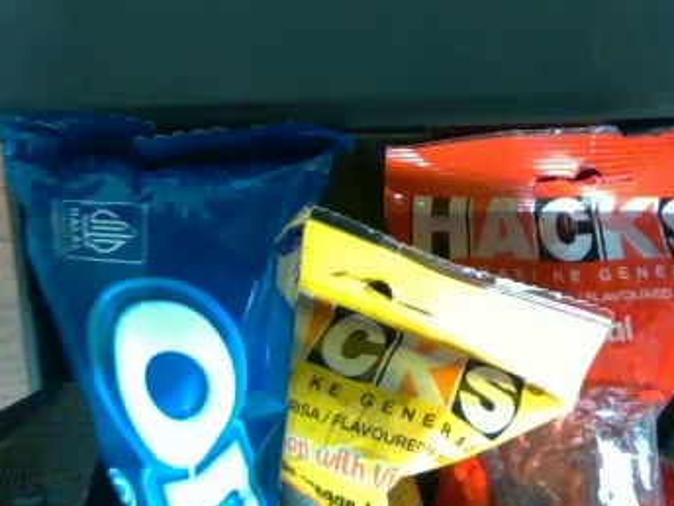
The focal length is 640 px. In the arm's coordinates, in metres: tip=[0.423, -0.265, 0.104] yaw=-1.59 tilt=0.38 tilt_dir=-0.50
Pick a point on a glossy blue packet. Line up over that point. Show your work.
Glossy blue packet: at (161, 232)
Spot straight below the gripper: (328, 298)
Gap right in the image ≈ -0.033 m
Gap up in the image ≈ 0.026 m
Image right, in the arm's axes = (cos(yaw), sin(yaw)) = (cos(-1.59), sin(-1.59)) = (-0.019, -1.000)
Image up, in the arm's axes = (-sin(yaw), cos(yaw)) = (1.000, -0.019)
Move = gap right × image right + gap up × image up = -0.033 × (-0.019, -1.000) + 0.026 × (1.000, -0.019) = (0.027, 0.033) m
Goal = tip + move = (0.423, -0.265) + (0.027, 0.033) = (0.450, -0.232) m
Length of the move = √(0.027² + 0.033²) = 0.043 m
Lined up before the move (within 0.02 m)? 0.043 ≥ 0.02, so no
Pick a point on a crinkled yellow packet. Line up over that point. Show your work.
Crinkled yellow packet: at (443, 352)
Spot straight below the gripper: (328, 298)
Gap right in the image ≈ 0.026 m
Gap up in the image ≈ -0.010 m
Image right, in the arm's axes = (cos(yaw), sin(yaw)) = (cos(-1.59), sin(-1.59)) = (-0.019, -1.000)
Image up, in the arm's axes = (-sin(yaw), cos(yaw)) = (1.000, -0.019)
Move = gap right × image right + gap up × image up = 0.026 × (-0.019, -1.000) + (-0.010) × (1.000, -0.019) = (-0.010, -0.026) m
Goal = tip + move = (0.423, -0.265) + (-0.010, -0.026) = (0.413, -0.291) m
Length of the move = √((-0.010)² + (-0.026)²) = 0.028 m
Lined up before the move (within 0.02 m)? 0.028 ≥ 0.02, so no
